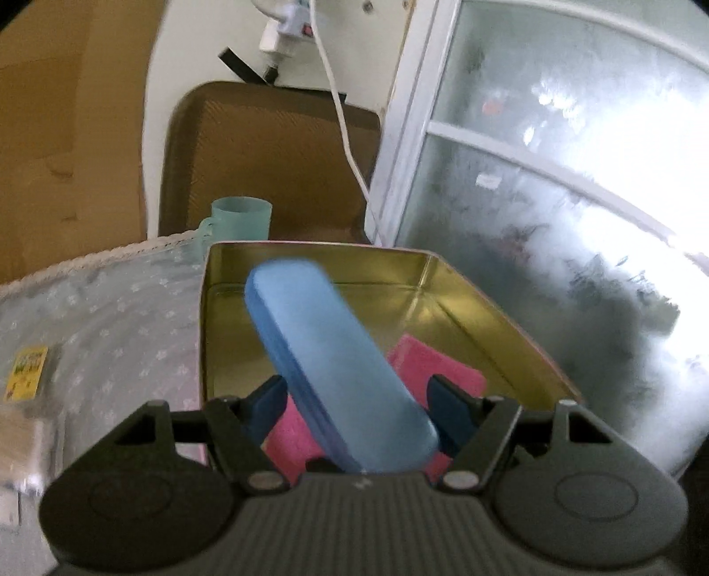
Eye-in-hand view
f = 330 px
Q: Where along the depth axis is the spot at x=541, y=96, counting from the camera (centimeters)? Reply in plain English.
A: Looks like 34.9 cm.
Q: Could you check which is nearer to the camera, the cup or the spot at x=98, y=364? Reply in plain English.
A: The nearer one is the spot at x=98, y=364.
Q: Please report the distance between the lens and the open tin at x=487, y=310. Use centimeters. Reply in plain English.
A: 36.5 cm.
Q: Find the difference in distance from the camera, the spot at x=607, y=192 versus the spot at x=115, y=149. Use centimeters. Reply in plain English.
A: The spot at x=607, y=192 is 6.4 cm farther back.
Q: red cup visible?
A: No
